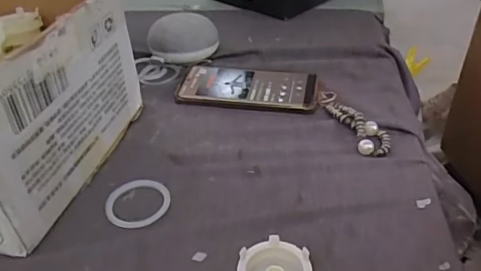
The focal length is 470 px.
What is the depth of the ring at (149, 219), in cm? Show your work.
Opposite edges: (105, 203), (170, 203)
Actual size parallel to the image plane ≈ 6.0 cm
Size in pixels = 170 - 105 = 65 px
Depth = focal length * actual size / size in pixels = 470 * 6.0 / 65 = 43.4 cm
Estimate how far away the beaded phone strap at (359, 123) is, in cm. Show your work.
Opposite edges: (318, 95), (389, 152)
Actual size parallel to the image plane ≈ 9.9 cm
Size in pixels = sqrt((389 - 318)^2 + (152 - 95)^2) = 91 px
Depth = focal length * actual size / size in pixels = 470 * 9.9 / 91 = 51.1 cm
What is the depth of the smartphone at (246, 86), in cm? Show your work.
Opposite edges: (179, 85), (317, 95)
Actual size parallel to the image plane ≈ 17.0 cm
Size in pixels = sqrt((317 - 179)^2 + (95 - 85)^2) = 138 px
Depth = focal length * actual size / size in pixels = 470 * 17.0 / 138 = 57.9 cm
